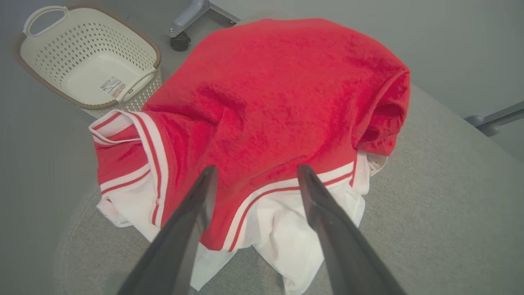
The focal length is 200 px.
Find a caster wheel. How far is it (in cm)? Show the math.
Position in the image: (180, 41)
Endpoints: (172, 47), (189, 38)
Apparent span = sqrt((189 - 172)**2 + (47 - 38)**2) = 19 px
Physical span ~ 6.6 cm
Depth = focal length * physical span / apparent span = 200 * 6.6 / 19 = 69.5 cm
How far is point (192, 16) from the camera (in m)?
0.642
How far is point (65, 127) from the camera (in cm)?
53.7
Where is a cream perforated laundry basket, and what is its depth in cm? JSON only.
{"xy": [57, 53], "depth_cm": 51.1}
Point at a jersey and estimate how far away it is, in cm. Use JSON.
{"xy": [265, 102], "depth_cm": 14.7}
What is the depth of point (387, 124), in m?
0.164
